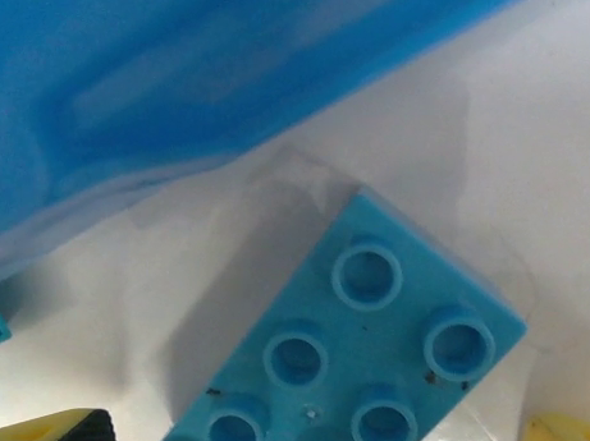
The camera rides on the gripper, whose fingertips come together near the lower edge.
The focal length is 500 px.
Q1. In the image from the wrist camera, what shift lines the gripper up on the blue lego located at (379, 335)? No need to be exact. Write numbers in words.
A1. right: one centimetre / up: three centimetres

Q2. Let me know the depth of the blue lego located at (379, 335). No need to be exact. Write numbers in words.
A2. eight centimetres

